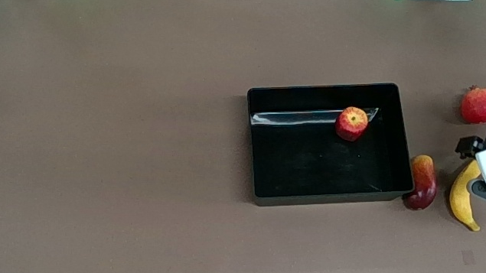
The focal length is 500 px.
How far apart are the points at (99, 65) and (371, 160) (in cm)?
67.3
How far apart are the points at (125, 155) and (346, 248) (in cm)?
52.2
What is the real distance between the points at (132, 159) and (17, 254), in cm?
30.9
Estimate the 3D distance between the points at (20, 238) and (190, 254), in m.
0.36
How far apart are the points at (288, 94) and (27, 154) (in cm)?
59.7
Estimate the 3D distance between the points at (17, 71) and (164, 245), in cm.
55.4
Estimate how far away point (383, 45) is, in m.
1.21
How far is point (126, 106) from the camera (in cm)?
116.0
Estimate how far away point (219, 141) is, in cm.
112.8
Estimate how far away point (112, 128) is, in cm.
114.0
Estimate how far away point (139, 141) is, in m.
1.13
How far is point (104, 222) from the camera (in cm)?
106.9
